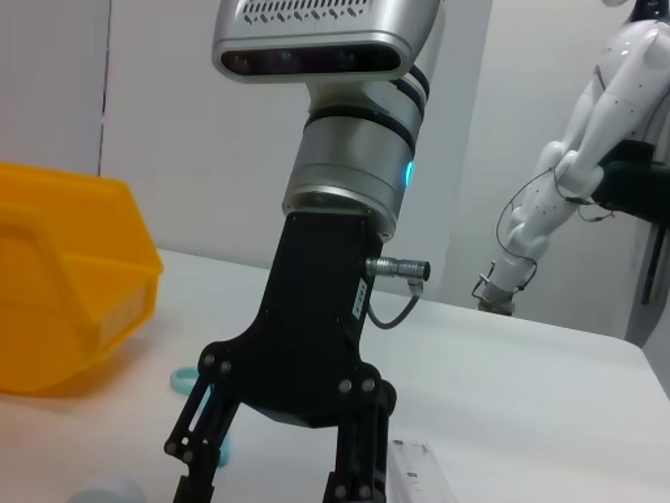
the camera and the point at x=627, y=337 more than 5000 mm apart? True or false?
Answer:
False.
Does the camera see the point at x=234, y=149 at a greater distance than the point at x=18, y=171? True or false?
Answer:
True.
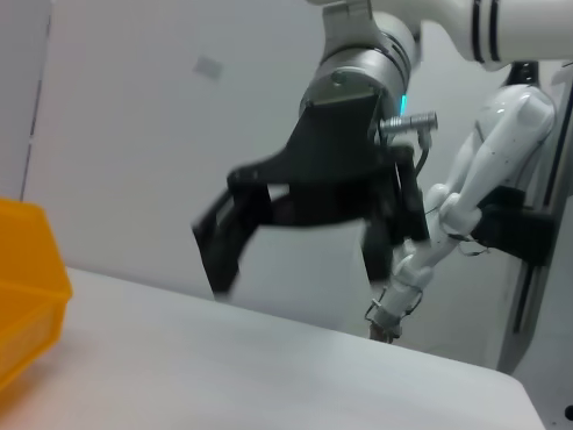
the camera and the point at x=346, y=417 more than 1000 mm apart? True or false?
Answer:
False.
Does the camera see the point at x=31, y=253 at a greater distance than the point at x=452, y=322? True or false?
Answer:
False.
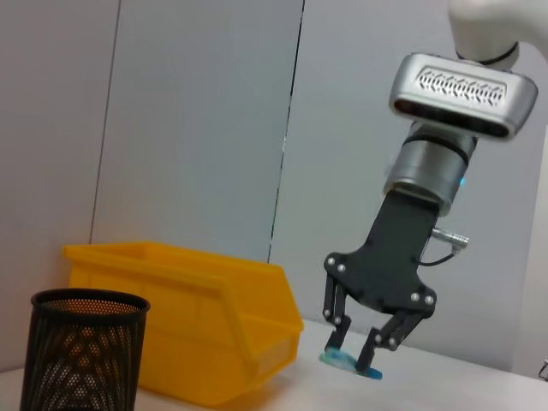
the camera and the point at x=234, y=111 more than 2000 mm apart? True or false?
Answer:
False.
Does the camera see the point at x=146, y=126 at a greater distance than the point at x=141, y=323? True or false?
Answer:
True.
